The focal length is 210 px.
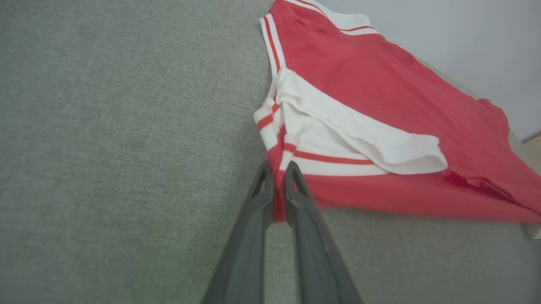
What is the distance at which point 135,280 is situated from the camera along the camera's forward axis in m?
0.08

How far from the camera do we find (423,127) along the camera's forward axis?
0.21m

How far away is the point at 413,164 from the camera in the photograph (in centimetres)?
15.6

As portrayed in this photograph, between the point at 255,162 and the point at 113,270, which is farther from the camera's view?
the point at 255,162

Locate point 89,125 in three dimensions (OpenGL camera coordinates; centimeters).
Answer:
(-9.2, 1.8, -10.0)

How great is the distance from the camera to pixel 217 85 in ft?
0.46

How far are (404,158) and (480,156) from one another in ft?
0.52

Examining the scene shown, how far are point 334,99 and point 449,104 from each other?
20.4 cm

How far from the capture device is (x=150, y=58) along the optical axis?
131 millimetres

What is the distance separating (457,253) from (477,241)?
1.53 inches

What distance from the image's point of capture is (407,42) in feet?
1.97

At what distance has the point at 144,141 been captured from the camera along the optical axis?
10.6 cm

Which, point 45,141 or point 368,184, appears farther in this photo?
point 368,184

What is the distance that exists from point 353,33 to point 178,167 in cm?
28.1

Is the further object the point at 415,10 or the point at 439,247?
the point at 415,10

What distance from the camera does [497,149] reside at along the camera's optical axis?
0.26m

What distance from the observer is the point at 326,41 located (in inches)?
8.79

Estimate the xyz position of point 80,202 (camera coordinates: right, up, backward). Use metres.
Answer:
(-0.084, -0.018, -0.086)

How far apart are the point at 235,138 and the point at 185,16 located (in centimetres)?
12.2

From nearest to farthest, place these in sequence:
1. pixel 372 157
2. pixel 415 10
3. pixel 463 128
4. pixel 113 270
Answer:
pixel 113 270
pixel 372 157
pixel 463 128
pixel 415 10

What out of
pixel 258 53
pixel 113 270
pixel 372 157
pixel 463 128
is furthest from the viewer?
pixel 463 128

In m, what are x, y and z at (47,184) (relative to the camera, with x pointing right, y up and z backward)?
(-0.098, -0.011, -0.084)
